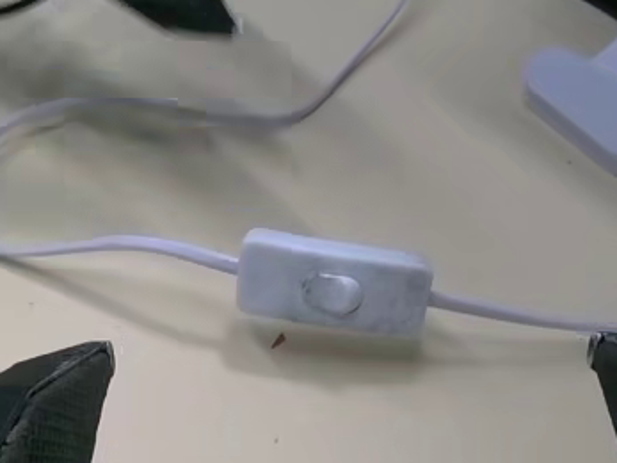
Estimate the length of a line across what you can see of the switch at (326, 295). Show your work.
Physical span ≈ 1.8 cm
Endpoints: (303, 295), (361, 295)
Span in the image = 361 − 303 = 58 px
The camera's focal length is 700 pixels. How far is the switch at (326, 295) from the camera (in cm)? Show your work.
Distance = focal length × physical span ÷ span in the image = 700 × 1.8 ÷ 58 = 21.7 cm
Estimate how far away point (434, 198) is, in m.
0.273
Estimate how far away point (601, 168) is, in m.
0.286
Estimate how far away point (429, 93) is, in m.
0.316
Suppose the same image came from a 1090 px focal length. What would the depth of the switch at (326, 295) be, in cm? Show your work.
Distance = focal length × physical span ÷ span in the image = 1090 × 1.8 ÷ 58 = 33.8 cm
